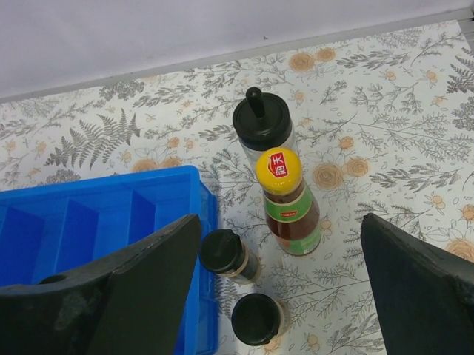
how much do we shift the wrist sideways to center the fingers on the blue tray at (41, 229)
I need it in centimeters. 32.7 centimeters left.
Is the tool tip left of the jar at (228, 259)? No.
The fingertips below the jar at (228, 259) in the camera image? No.
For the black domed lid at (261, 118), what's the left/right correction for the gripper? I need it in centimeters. 2.0 centimeters left.
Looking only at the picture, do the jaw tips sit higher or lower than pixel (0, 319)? Higher.
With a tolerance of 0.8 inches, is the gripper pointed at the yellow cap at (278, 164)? No.
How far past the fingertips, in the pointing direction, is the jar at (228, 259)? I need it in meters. 0.049 meters.
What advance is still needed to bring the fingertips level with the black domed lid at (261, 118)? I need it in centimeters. 18.5 centimeters.
